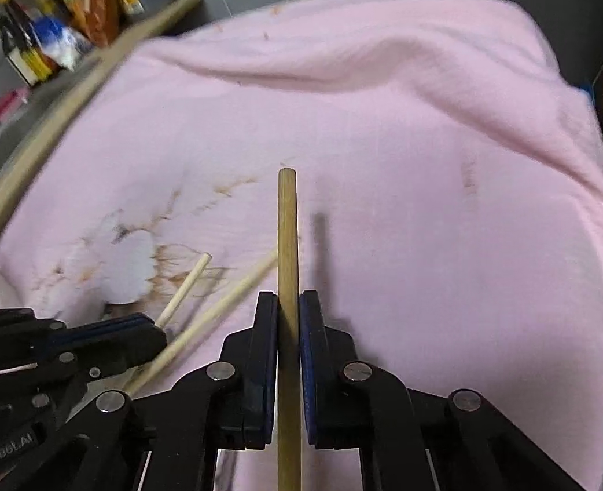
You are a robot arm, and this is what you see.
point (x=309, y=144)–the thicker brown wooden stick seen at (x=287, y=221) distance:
8.6 centimetres.
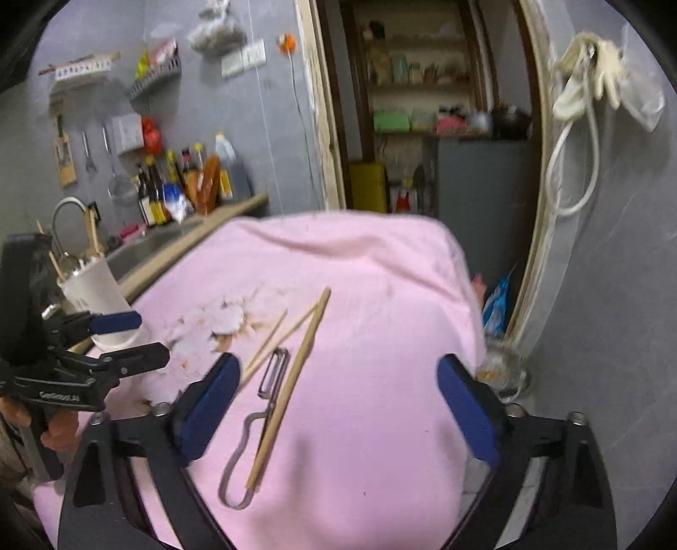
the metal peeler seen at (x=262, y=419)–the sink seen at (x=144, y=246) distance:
89.0 centimetres.
